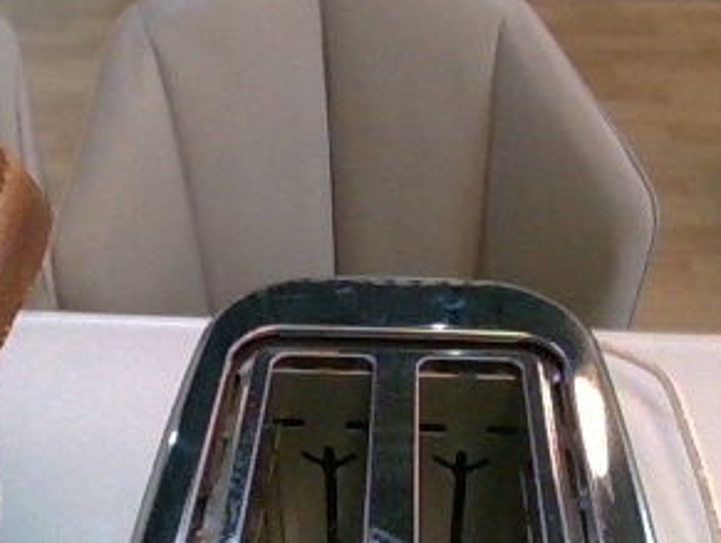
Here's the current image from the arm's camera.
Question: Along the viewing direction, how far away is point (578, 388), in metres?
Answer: 0.348

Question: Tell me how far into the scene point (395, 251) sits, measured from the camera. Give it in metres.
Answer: 0.908

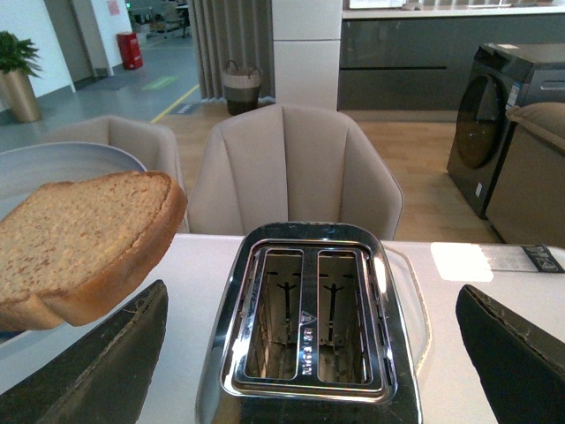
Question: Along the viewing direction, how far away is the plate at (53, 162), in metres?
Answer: 0.298

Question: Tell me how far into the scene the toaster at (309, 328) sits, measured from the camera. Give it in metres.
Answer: 0.276

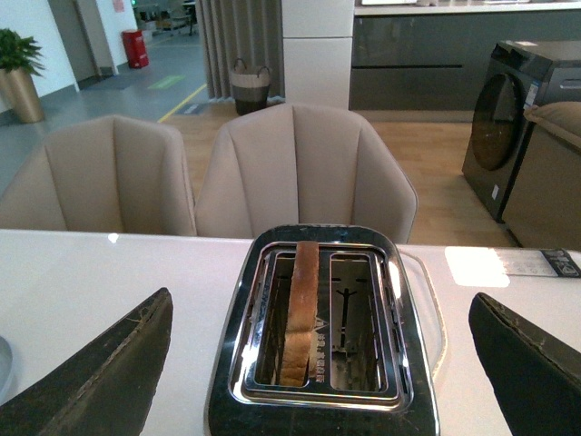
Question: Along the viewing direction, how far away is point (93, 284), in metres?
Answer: 0.614

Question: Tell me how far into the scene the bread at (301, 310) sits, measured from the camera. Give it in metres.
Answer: 0.255

